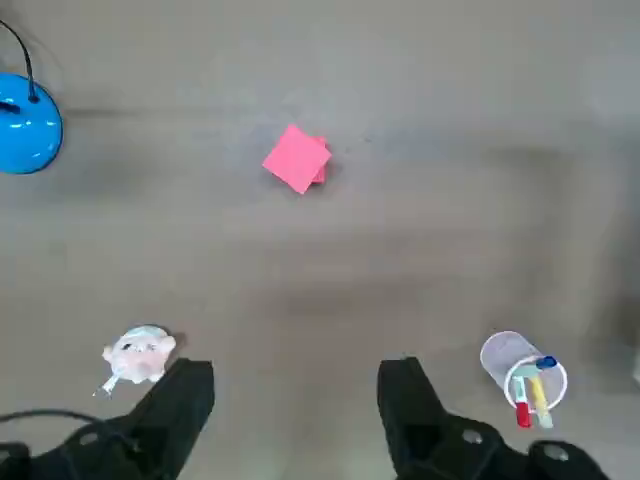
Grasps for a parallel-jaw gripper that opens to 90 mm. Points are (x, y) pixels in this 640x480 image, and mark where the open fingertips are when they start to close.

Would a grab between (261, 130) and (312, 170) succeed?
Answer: No

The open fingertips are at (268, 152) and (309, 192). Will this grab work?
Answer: Yes

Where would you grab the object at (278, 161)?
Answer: [[272, 140], [323, 179]]

